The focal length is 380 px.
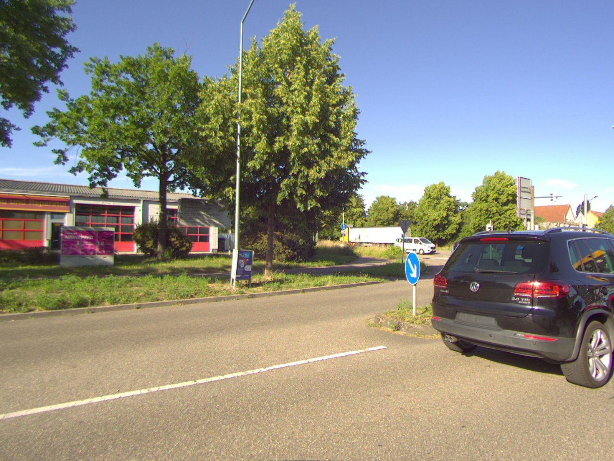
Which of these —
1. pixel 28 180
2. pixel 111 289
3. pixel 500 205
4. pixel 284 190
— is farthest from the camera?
pixel 500 205

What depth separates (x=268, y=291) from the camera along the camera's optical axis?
37.5 ft

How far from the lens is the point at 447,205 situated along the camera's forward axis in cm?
6845

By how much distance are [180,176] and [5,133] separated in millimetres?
11003

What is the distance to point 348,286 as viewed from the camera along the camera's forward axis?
13.1m

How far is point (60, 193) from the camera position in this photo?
26472mm

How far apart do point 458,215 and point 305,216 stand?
61.1 meters

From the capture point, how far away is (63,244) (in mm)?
15842

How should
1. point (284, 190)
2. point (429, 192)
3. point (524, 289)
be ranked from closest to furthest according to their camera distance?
point (524, 289) < point (284, 190) < point (429, 192)

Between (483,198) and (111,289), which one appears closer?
(111,289)

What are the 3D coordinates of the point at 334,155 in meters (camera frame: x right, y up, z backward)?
(0.91, 2.37, -12.54)

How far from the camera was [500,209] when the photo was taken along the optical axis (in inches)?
2381

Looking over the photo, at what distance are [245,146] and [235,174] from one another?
379cm

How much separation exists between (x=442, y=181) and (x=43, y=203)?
63.0m

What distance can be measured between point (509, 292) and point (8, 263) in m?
18.5

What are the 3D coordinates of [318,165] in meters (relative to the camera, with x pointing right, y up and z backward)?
(0.36, 1.97, -12.00)

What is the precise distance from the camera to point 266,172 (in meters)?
14.9

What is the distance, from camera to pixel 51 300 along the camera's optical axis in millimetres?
8424

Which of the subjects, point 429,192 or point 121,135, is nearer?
point 121,135

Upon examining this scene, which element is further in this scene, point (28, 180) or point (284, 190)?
point (28, 180)

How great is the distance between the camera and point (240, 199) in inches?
518

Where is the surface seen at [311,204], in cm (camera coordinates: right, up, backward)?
(16, 87, -1329)

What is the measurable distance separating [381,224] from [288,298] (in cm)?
6184
